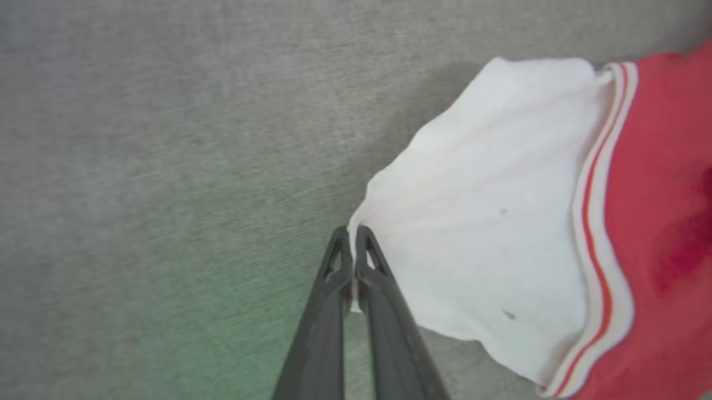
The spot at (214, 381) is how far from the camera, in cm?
about 10 centimetres
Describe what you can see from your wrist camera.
Two dark gripper fingers reach in from the bottom and hold the edge of a piece of white fabric. The fabric joins a red section on the right, with a white band and a thin red stripe running along the border. Everything lies over a plain grey surface with a faint greenish tint in the lower left.
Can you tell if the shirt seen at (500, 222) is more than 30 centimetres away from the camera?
no
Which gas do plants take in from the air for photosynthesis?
Carbon dioxide
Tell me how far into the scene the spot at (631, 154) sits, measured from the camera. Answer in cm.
about 12 centimetres
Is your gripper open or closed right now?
It is nearly closed, with its two fingertips pinching the edge of some white fabric.
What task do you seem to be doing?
Handling or folding a garment
